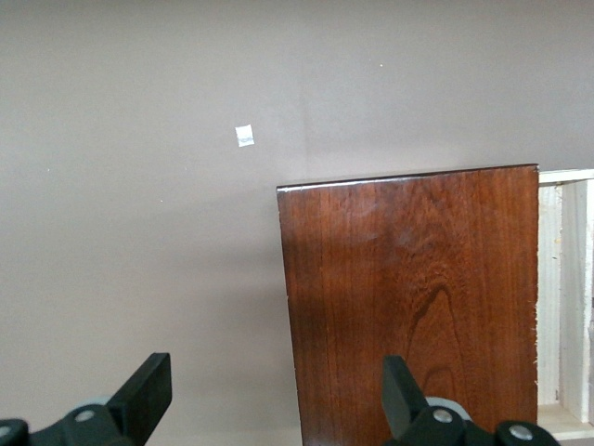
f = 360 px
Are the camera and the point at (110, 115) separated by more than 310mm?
yep
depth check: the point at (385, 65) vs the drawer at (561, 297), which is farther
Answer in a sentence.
Of the pair the point at (385, 65) and the drawer at (561, 297), the one farther out is the point at (385, 65).
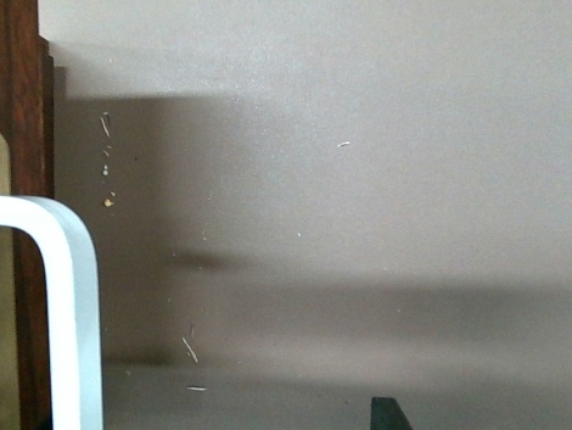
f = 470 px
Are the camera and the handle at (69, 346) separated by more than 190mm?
nope
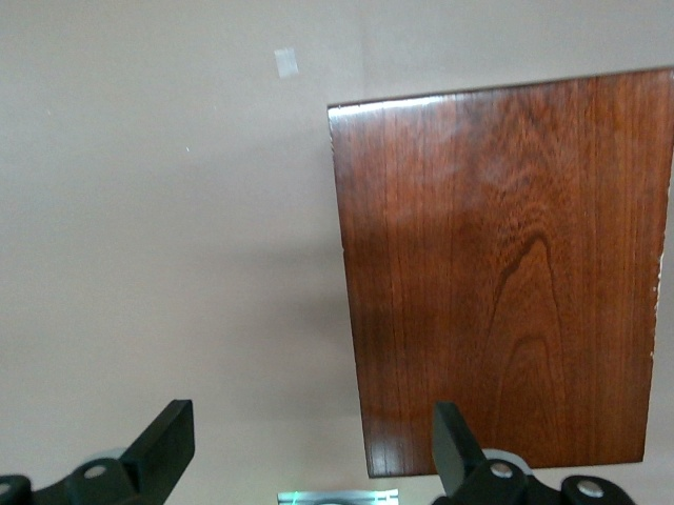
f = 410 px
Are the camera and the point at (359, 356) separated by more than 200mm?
yep
